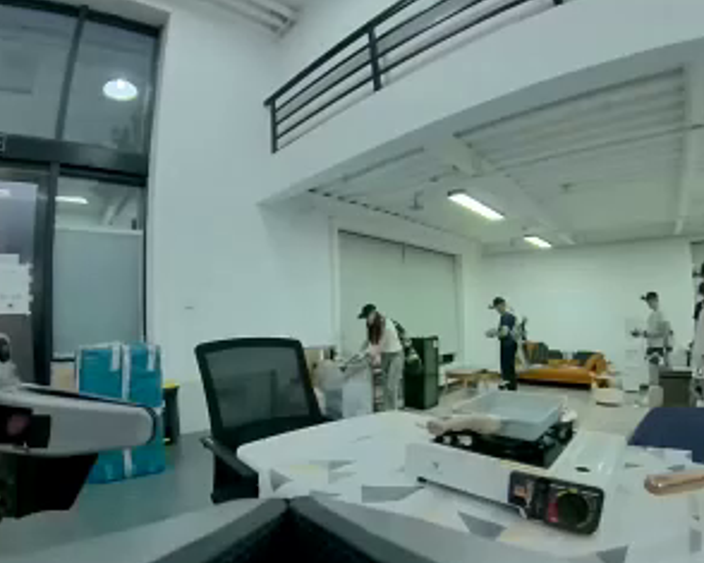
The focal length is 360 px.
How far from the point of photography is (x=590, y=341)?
5.68 meters

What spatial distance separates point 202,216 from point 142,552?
12.186ft

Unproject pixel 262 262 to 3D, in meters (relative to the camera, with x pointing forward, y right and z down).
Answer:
(3.850, -0.970, -0.220)

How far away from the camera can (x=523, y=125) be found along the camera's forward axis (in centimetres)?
288.7

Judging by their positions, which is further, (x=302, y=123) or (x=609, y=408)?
(x=609, y=408)

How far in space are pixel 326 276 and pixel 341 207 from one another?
96.9 centimetres

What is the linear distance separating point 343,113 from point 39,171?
2.80m

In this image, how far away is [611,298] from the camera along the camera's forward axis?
5.49 m

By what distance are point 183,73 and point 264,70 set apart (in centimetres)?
108.9

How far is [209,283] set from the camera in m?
3.39

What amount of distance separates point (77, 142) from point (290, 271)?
8.570ft

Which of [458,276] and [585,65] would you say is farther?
[458,276]

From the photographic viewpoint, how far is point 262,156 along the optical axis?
156.29 inches

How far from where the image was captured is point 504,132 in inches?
118.62

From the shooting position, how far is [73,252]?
271.9cm

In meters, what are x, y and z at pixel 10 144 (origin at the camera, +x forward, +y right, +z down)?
(2.299, -2.951, -1.336)

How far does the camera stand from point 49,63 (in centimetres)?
256.9

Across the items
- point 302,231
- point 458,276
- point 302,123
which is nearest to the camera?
point 302,123

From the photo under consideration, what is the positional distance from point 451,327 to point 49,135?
632.5 centimetres

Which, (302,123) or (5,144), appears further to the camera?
(302,123)

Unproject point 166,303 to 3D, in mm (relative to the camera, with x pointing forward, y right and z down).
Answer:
(3073, -1721, 177)

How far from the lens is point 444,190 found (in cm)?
439.8

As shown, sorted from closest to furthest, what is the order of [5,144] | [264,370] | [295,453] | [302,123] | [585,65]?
[295,453] → [264,370] → [585,65] → [5,144] → [302,123]
